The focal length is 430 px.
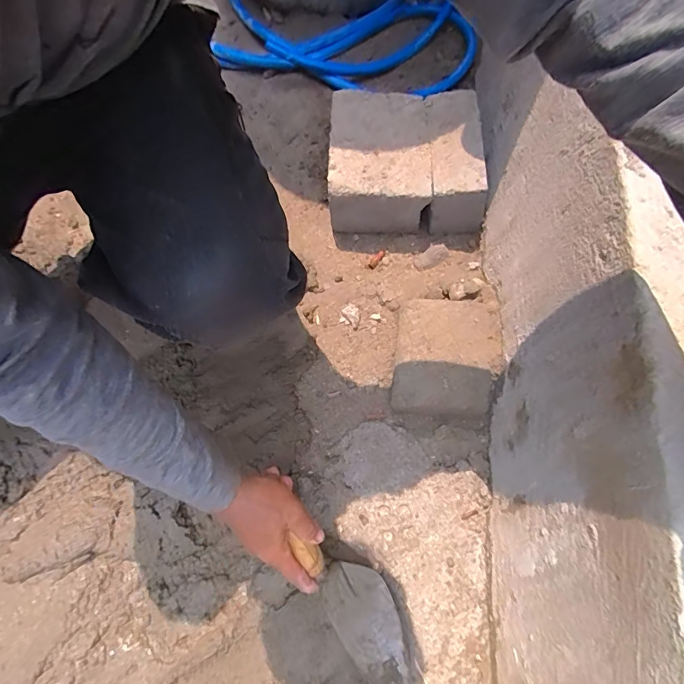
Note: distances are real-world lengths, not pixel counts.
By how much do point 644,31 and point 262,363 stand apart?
0.540m

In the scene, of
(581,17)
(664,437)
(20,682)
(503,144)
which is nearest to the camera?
(581,17)

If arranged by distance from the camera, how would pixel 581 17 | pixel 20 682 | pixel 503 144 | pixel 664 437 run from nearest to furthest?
pixel 581 17
pixel 664 437
pixel 20 682
pixel 503 144

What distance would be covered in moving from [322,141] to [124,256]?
53.3cm

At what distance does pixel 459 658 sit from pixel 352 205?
24.09 inches

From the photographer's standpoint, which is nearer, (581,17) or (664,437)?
(581,17)

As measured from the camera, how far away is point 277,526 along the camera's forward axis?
432 millimetres

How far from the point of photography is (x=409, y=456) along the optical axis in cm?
58.9

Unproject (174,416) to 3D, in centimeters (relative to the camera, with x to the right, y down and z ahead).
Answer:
(-14.5, 6.5, 37.8)

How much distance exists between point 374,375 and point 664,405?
0.376 meters

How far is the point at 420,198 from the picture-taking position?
2.027ft

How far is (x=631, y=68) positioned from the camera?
0.653ft

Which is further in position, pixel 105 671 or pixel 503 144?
pixel 503 144

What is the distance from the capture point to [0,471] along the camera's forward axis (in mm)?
558

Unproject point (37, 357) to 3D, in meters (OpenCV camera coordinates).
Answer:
(-0.207, 0.011, 0.296)

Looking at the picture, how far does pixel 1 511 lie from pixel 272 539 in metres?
0.374

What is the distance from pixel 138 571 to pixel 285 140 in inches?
28.41

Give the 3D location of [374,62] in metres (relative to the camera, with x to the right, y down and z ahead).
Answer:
(0.064, -0.549, 0.852)

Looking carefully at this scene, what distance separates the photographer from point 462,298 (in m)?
0.625

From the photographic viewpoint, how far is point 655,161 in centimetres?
21.4

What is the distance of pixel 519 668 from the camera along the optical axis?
44.4cm

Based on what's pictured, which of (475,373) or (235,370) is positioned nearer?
(475,373)

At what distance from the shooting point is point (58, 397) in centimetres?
30.4
